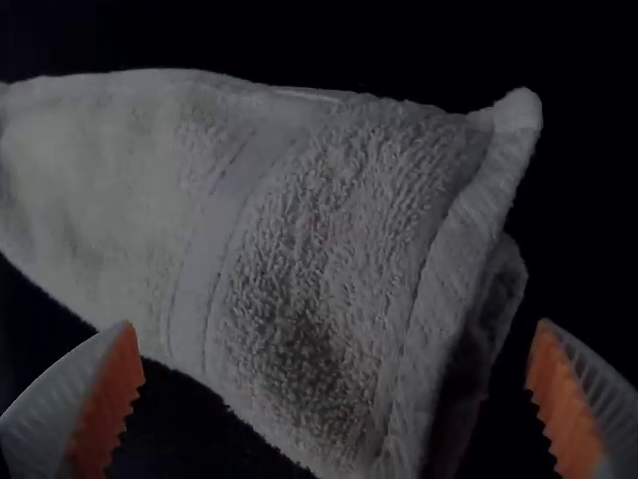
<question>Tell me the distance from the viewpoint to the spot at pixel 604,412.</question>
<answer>The spot at pixel 604,412 sits about 9 centimetres away.</answer>
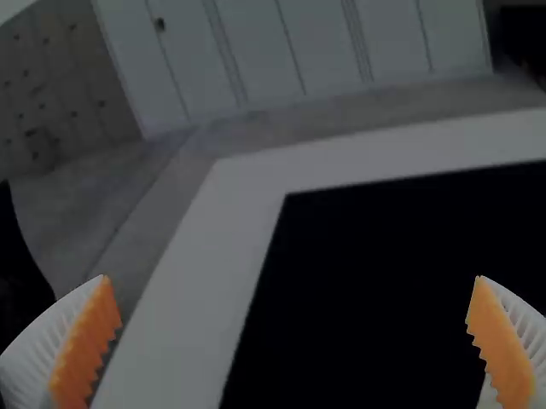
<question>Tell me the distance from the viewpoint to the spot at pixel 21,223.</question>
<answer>The spot at pixel 21,223 sits about 304 centimetres away.</answer>
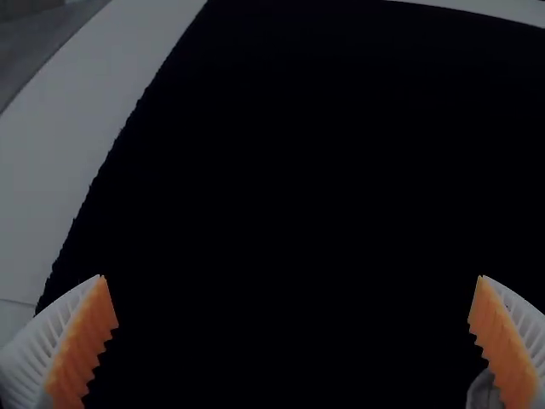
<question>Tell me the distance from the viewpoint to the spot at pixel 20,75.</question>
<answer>The spot at pixel 20,75 sits about 210 centimetres away.</answer>
